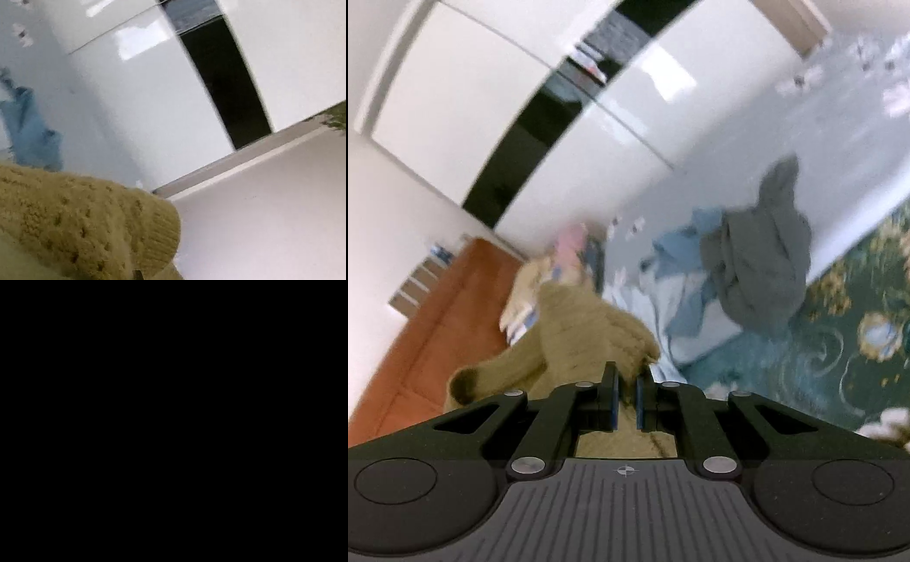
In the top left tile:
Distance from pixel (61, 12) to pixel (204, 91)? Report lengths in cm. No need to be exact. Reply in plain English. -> Measured in 3D, the distance from pixel (204, 91) to pixel (61, 12) is 91 centimetres.
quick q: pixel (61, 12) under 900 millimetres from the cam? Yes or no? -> No
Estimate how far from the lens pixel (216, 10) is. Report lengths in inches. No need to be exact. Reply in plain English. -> Along the camera's viewing axis, pixel (216, 10) is 68 inches out.
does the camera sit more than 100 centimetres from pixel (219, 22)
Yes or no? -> Yes
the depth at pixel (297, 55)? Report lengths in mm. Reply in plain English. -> Measured from the camera, pixel (297, 55) is 1881 millimetres away.
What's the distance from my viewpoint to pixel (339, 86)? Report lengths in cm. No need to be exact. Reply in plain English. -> Pixel (339, 86) has a depth from the camera of 200 centimetres.
